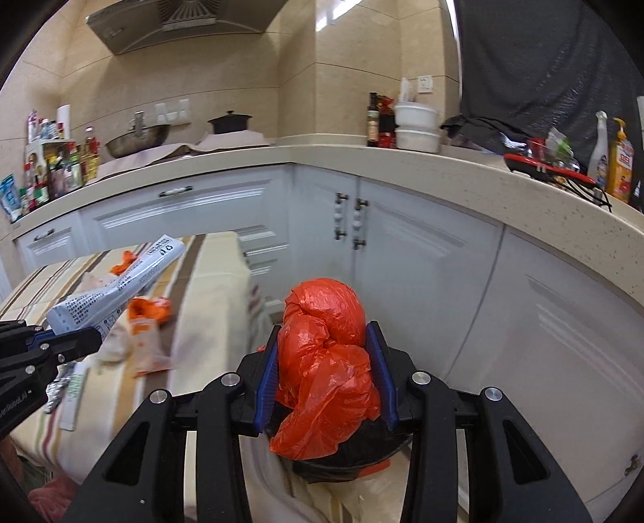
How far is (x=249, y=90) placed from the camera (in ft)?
3.549

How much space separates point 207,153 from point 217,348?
71.6 centimetres

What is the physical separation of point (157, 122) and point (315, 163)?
3.069ft

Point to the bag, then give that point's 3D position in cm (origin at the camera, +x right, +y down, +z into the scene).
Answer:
(326, 355), at (0.2, 3.6, 9.1)

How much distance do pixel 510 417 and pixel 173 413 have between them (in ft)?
0.348

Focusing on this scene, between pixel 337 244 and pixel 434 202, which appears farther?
pixel 337 244

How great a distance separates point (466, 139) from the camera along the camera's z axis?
0.708 meters

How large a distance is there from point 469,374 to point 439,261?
0.201 meters

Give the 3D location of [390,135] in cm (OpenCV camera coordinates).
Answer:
(27.9, -51.6, 89.8)

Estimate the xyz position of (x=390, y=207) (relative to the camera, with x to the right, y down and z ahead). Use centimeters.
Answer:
(12.9, -10.2, 45.4)

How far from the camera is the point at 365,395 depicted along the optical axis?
0.264ft

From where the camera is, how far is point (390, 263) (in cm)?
48.8

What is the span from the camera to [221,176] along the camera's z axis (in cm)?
74.0

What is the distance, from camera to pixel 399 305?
1.598ft

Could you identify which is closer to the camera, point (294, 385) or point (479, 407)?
point (479, 407)

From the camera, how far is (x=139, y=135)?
65.9 centimetres

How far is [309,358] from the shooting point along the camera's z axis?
9.1cm

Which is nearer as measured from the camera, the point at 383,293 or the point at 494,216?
the point at 494,216
